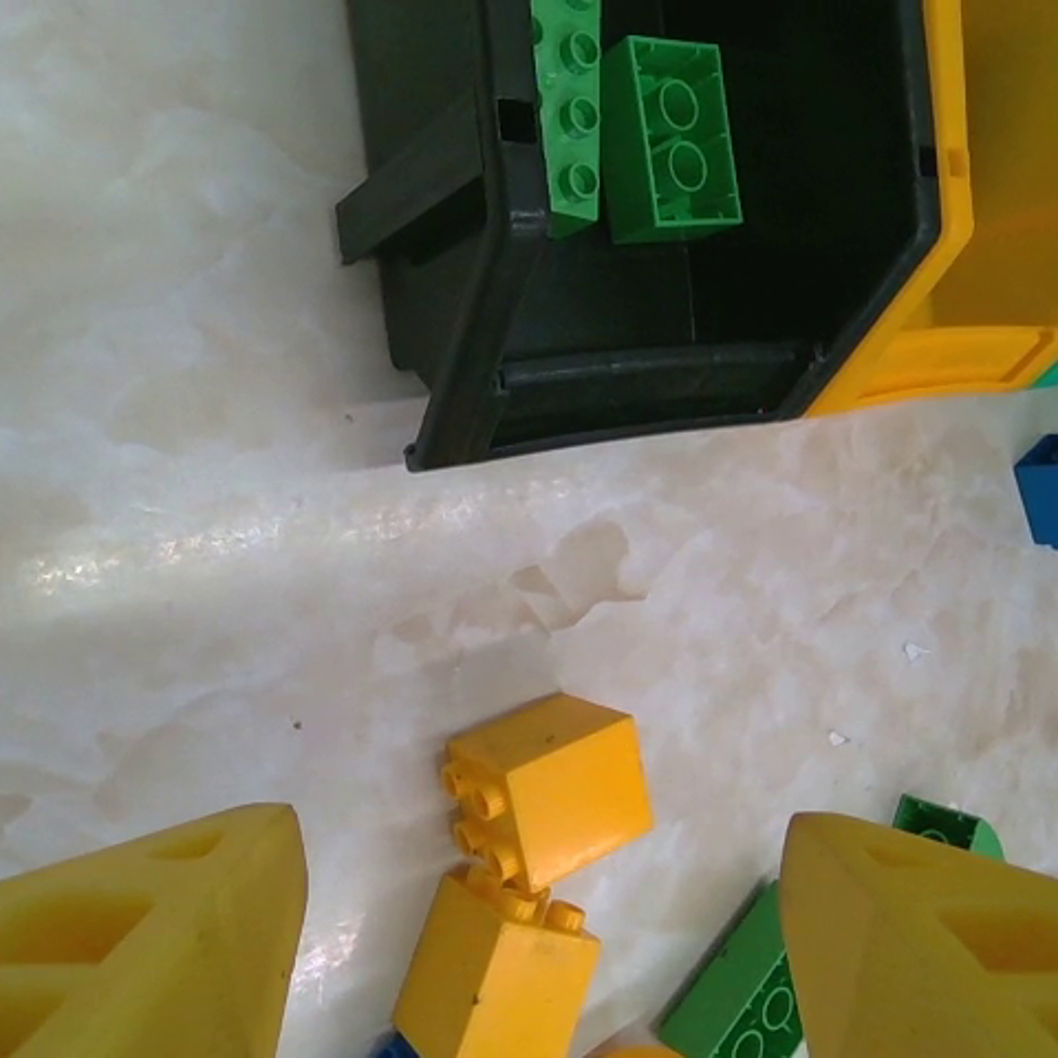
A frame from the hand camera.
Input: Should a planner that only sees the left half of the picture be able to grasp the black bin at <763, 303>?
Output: no
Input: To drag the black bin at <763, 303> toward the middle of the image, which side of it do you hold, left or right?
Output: left
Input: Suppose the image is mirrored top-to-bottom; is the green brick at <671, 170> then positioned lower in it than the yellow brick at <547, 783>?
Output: yes
